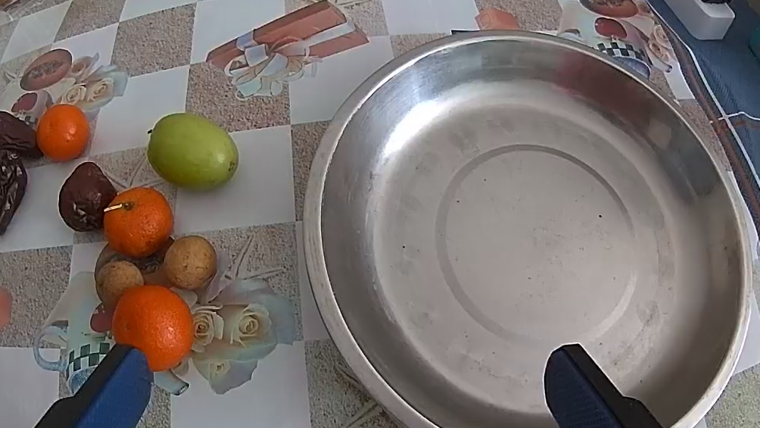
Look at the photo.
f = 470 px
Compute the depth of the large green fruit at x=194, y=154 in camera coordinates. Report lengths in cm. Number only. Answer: 21.0
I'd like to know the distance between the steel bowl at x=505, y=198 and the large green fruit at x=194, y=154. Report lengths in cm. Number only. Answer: 15.4
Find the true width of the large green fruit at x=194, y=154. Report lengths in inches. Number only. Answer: 1.4
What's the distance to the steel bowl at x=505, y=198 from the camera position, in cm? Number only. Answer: 22.5
